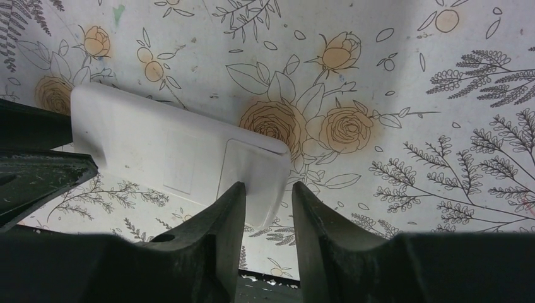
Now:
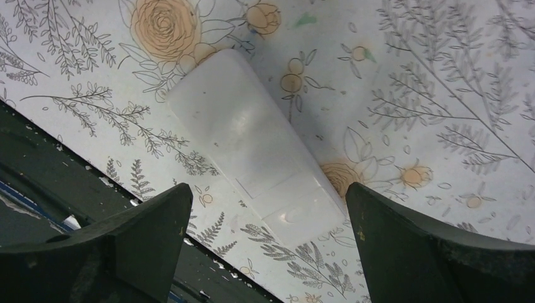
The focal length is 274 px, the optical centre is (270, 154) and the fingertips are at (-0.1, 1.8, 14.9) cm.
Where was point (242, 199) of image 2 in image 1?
[189, 201]
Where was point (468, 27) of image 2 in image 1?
out of view
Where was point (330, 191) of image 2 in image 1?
[245, 139]
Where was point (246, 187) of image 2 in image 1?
[177, 186]
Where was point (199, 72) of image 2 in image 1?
[73, 119]
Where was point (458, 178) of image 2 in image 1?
[389, 16]
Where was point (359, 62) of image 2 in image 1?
[180, 3]
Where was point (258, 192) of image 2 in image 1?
[188, 184]
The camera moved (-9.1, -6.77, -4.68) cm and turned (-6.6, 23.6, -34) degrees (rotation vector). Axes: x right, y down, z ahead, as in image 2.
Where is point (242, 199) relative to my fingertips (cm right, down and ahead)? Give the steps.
Match in image 1: (189, 201)
Lens distortion: small
Without the rotation = (189, 201) rotated by (6.6, -23.6, 34) degrees = (40, 73)
Disparity in x = 40 - 242 = -202 px
Pixels from centre = 40 - 270 = -230 px
Depth = (focal length * move right - pixels from centre * move ahead) / disparity = (274 * (-9.1) - (-230) * (-4.68)) / (-202) = (-2493.4 - 1076.4) / (-202) = -3569.8 / (-202) = 17.7 cm
Right of the camera = (x - centre x) * depth / focal length = (242 - 270) * 17.7 / 274 = -1.8 cm
Down from the camera = (y - centre y) * depth / focal length = (199 - 154) * 17.7 / 274 = 2.9 cm
Offset = (right, down, depth) - fingertips = (-1.8, 2.9, 17.7) - (-0.1, 1.8, 14.9) = (-1.7, 1.1, 2.8) cm
Between the fingers? no
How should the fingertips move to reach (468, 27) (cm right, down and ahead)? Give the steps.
Match in image 1: out of view, so can't triangulate
Depth by eye ~ 14.7 cm
Right of the camera ~ 10.8 cm
Down from the camera ~ -6.9 cm
Offset = (right, down, depth) - fingertips = (10.8, -6.9, 14.7) - (-0.1, 1.8, 14.9) = (10.9, -8.7, -0.2) cm
Between the fingers? no
